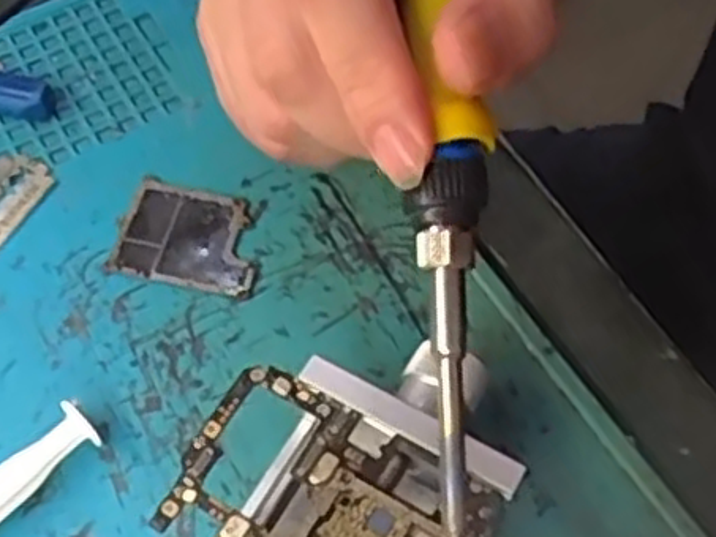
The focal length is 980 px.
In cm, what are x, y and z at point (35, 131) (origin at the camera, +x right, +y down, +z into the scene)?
(-10.4, -4.4, 31.2)

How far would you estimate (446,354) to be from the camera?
0.696 feet

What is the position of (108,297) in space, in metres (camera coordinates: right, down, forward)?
(-0.072, 0.008, 0.280)

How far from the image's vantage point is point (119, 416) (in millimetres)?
261

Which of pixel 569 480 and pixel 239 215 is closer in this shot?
pixel 569 480

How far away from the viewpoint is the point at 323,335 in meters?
0.274

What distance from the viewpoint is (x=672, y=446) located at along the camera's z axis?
257 mm

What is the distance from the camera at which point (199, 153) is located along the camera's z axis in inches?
12.05

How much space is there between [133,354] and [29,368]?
29mm

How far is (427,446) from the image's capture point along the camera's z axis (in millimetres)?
222

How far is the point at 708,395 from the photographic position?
265 millimetres

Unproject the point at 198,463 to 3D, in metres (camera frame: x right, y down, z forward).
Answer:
(-0.036, 0.045, 0.222)

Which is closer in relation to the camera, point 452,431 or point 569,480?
point 452,431

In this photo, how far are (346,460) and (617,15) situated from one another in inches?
52.48

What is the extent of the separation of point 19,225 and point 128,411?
0.237ft

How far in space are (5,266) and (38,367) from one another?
36mm

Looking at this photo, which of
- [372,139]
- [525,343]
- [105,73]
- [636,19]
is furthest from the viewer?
[636,19]

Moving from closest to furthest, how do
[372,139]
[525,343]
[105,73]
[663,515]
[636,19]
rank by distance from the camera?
[372,139], [663,515], [525,343], [105,73], [636,19]

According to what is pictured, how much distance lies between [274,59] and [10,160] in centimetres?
13.0

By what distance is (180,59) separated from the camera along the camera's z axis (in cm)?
32.7

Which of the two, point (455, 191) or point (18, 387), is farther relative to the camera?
point (18, 387)

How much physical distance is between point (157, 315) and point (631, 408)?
0.133 meters

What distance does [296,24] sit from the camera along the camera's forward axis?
0.688ft
